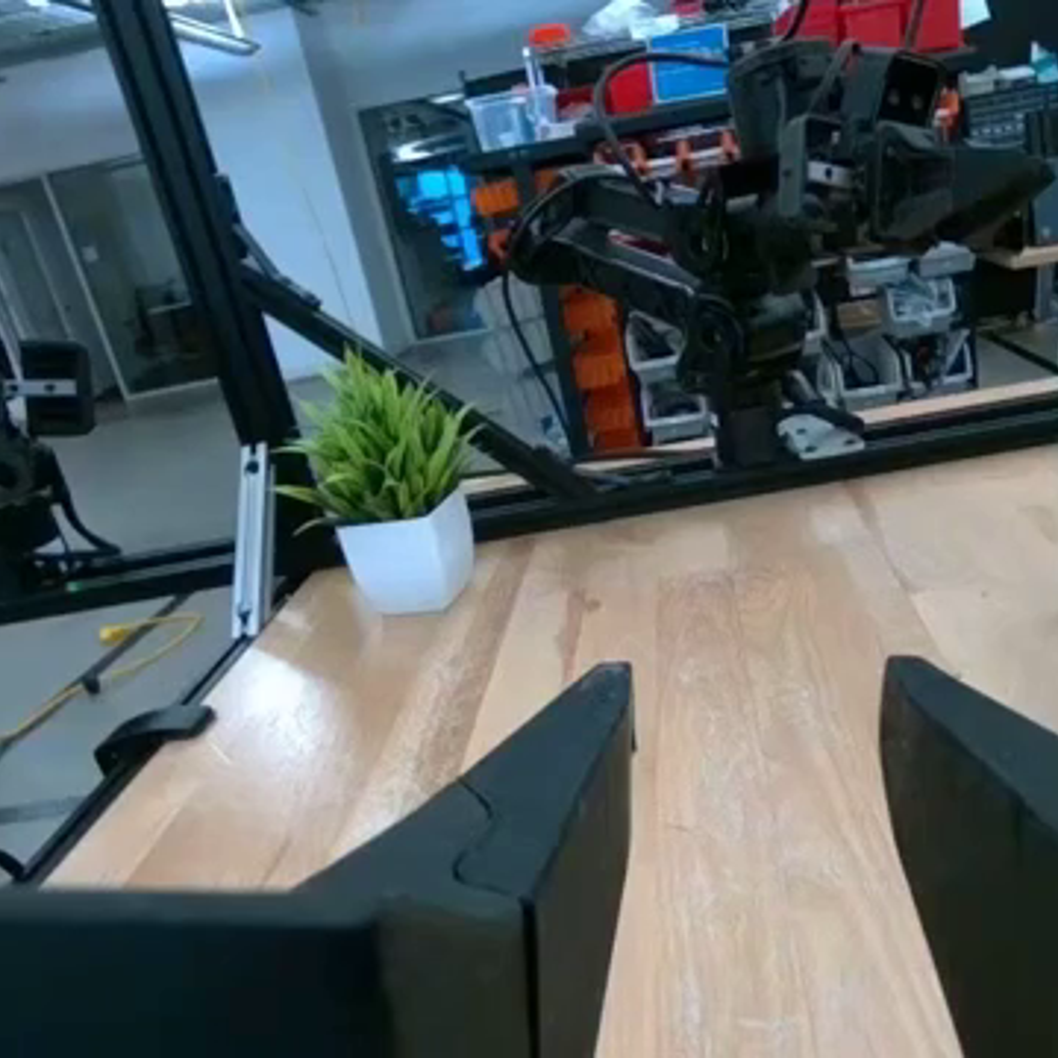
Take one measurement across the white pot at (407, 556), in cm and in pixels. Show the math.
Real size: about 8.0 cm
Edge pixels: (356, 581), (472, 540)
Apparent size = sqrt((472 - 356)^2 + (581 - 540)^2) = 123 px
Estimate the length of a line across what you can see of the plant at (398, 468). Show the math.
Real size: about 9.8 cm
Edge pixels: (306, 428), (451, 492)
Apparent size = sqrt((451 - 306)^2 + (492 - 428)^2) = 158 px
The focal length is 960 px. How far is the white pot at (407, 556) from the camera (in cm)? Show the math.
Distance = focal length * real size / apparent size = 960 * 8.0 / 123 = 62.4 cm
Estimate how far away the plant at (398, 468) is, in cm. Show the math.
Distance = focal length * real size / apparent size = 960 * 9.8 / 158 = 59.5 cm
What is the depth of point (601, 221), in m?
0.762
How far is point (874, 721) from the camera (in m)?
0.419
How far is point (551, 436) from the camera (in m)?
2.755
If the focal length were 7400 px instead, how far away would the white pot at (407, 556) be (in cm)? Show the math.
Distance = focal length * real size / apparent size = 7400 * 8.0 / 123 = 481.3 cm
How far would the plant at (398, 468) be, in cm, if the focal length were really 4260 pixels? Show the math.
Distance = focal length * real size / apparent size = 4260 * 9.8 / 158 = 264.2 cm
